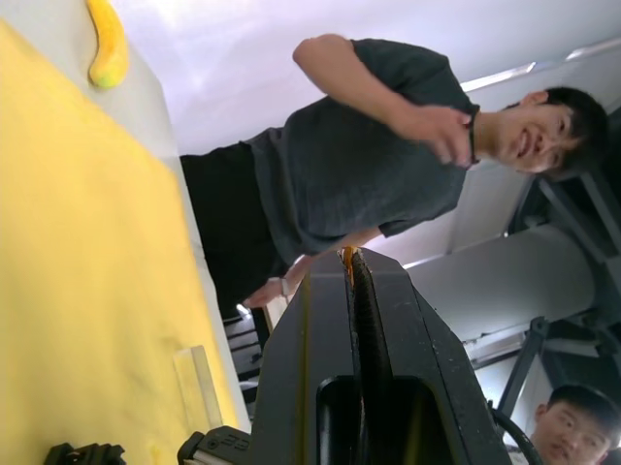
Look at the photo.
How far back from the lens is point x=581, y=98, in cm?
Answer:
86.5 centimetres.
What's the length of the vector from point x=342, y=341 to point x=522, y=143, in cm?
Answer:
92.8 centimetres.
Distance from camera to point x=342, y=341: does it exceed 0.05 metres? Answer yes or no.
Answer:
Yes.
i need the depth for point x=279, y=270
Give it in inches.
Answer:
37.7 inches.
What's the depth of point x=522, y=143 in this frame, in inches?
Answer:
33.1 inches.
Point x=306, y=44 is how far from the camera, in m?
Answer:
0.825 metres.
